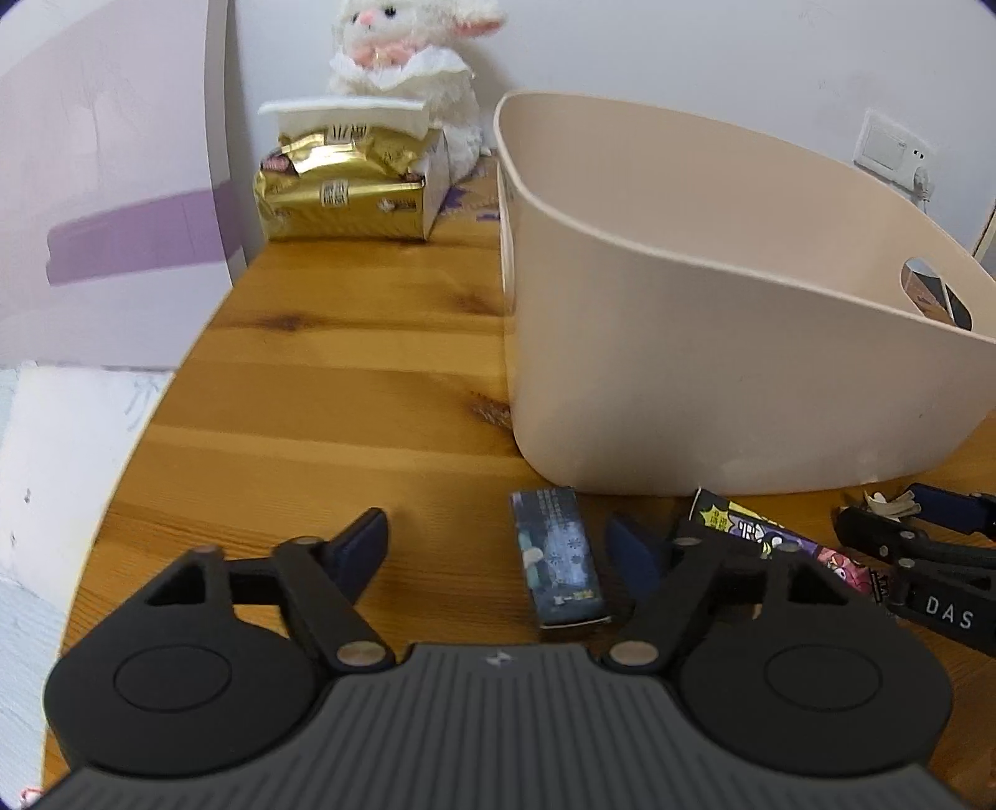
<question>0.055 m: is the small dark blue box wider than that?</question>
<answer>no</answer>
<question>What is the distance between the camera and the white plush lamb?</question>
<answer>0.307 m</answer>
<question>The small dark blue box at (559, 558) and the white plush lamb at (405, 69): distance?</question>
<answer>0.380 m</answer>
<question>How far is the beige plastic bin at (716, 349) to the gold tissue pack at (349, 187)?</question>
<answer>0.285 m</answer>
